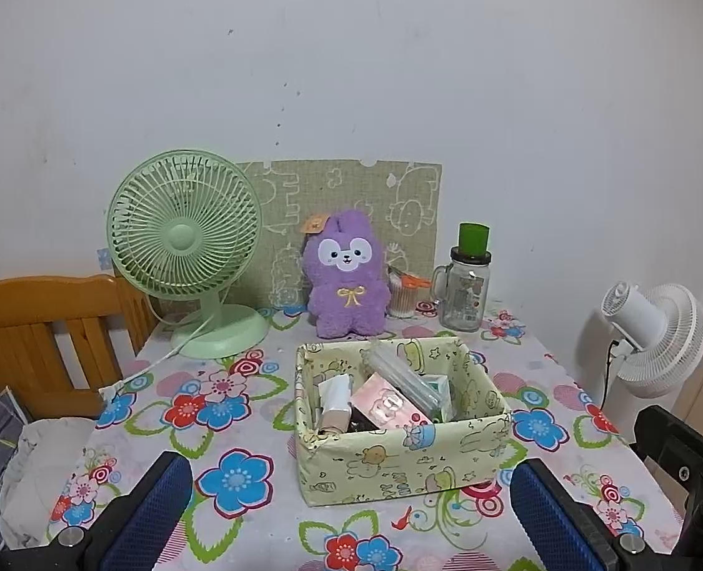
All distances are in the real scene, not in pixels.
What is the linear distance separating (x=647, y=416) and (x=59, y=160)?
0.892 m

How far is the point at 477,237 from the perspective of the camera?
615 mm

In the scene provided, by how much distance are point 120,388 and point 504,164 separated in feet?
2.592

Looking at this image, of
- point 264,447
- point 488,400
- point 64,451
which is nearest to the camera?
point 488,400

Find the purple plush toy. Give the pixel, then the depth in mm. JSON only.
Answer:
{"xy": [345, 278], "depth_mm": 628}

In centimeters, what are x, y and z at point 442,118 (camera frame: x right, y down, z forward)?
(16.8, -31.9, 66.2)

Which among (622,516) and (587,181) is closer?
(622,516)

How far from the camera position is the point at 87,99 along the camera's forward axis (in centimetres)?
54.6

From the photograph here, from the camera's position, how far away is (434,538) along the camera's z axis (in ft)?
0.941

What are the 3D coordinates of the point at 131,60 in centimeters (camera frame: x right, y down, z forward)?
(-39.6, -43.7, 53.8)

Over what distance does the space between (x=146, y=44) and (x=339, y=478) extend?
757mm

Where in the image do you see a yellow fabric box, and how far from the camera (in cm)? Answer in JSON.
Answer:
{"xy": [395, 465], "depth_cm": 30.3}

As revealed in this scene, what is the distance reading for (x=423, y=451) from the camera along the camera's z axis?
0.301m

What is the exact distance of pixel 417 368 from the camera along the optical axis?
44.5 cm

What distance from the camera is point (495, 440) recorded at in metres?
0.316

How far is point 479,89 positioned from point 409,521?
0.717 m

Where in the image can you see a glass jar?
(463, 290)

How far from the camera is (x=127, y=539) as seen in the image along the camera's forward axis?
0.201 ft

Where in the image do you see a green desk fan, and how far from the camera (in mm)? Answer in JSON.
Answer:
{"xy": [185, 240], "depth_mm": 458}

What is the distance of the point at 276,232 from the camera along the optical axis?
706mm

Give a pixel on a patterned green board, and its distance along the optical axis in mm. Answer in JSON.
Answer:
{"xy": [345, 203], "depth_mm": 702}

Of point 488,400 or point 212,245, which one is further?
point 212,245
